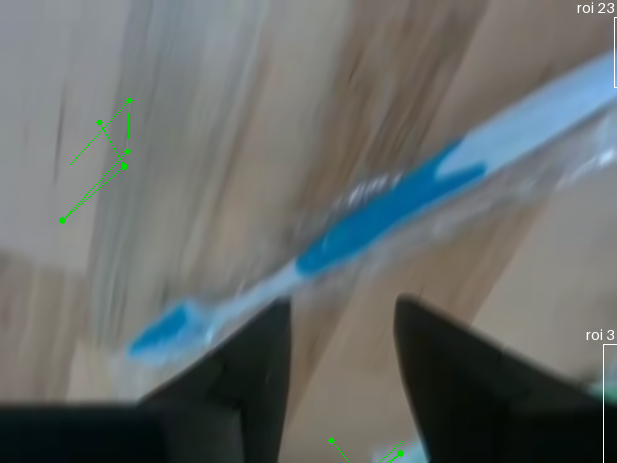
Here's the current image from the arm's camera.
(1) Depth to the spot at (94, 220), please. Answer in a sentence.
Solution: In camera coordinates, the spot at (94, 220) has a depth of 130 mm.
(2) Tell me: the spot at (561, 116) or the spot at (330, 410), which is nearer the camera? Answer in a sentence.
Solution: Comparing how far the spot at (561, 116) and the spot at (330, 410) are from the camera, the nearer is the spot at (561, 116).
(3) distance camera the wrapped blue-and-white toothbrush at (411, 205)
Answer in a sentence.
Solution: The distance between the camera and the wrapped blue-and-white toothbrush at (411, 205) comes out to 118 mm.
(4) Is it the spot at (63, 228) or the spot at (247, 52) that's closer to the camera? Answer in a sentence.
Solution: Between the spot at (63, 228) and the spot at (247, 52), the one more in the foreground is the spot at (247, 52).
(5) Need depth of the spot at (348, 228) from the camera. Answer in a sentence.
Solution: The depth of the spot at (348, 228) is 123 mm.
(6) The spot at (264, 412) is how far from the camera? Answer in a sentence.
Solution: From where the picture was taken, the spot at (264, 412) is about 69 mm away.
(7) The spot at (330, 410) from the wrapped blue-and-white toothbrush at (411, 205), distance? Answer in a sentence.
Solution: The actual distance between the spot at (330, 410) and the wrapped blue-and-white toothbrush at (411, 205) is close to 89 mm.
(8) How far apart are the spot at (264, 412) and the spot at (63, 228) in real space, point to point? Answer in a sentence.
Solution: In the real scene, the spot at (264, 412) and the spot at (63, 228) are separated by 99 mm, point to point.
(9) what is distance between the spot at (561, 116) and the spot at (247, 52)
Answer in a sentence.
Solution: The estimated distance from the spot at (247, 52) to the spot at (561, 116) is 85 mm.
